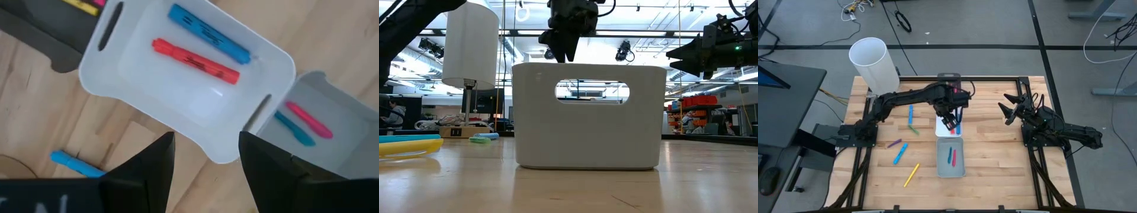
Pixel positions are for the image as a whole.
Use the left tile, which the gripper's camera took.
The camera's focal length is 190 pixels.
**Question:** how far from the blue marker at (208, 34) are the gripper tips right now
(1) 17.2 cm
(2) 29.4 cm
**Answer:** (1)

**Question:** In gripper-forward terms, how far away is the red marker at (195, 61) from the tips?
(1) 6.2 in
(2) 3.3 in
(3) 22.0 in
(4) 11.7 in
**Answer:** (1)

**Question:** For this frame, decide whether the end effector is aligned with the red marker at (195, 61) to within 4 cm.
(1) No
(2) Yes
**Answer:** (2)

